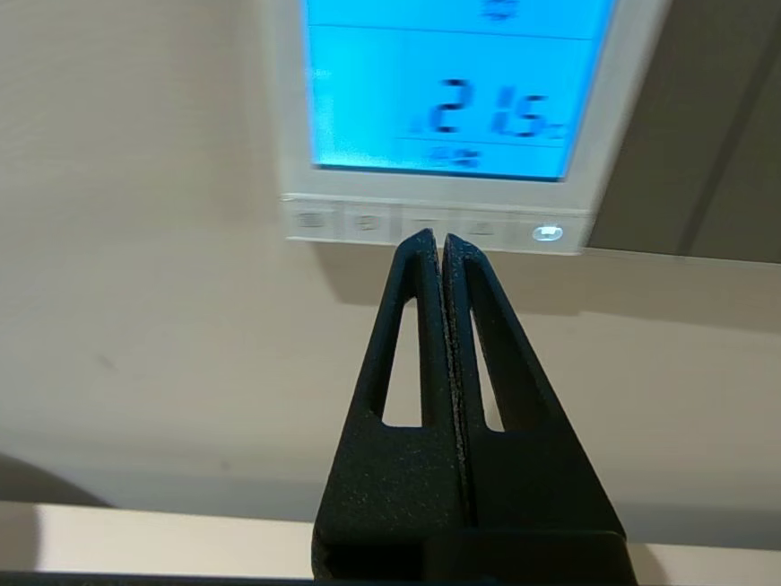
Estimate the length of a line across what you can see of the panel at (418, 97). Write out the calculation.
Physical span: about 8.4 cm
Edges: (277, 97), (632, 97)
Span in the image = 632 - 277 = 355 px
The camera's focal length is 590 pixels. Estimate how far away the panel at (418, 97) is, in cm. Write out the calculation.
Depth = focal length * physical span / span in the image = 590 * 8.4 / 355 = 14.0 cm
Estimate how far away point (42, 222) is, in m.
0.20
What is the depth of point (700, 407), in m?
0.25
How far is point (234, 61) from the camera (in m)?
0.15
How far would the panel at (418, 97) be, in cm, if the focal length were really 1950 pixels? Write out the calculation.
Depth = focal length * physical span / span in the image = 1950 * 8.4 / 355 = 46.1 cm
